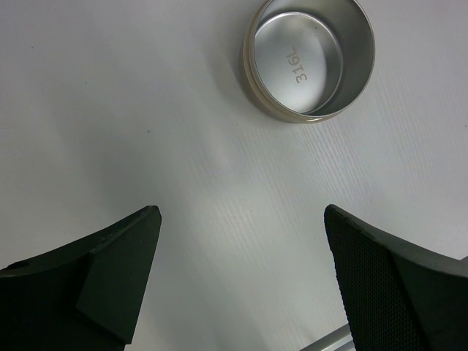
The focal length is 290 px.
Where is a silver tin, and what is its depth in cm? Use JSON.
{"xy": [308, 53], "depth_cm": 28.3}
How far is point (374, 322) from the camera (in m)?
0.093
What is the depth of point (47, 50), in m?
0.250
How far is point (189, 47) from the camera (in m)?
0.269
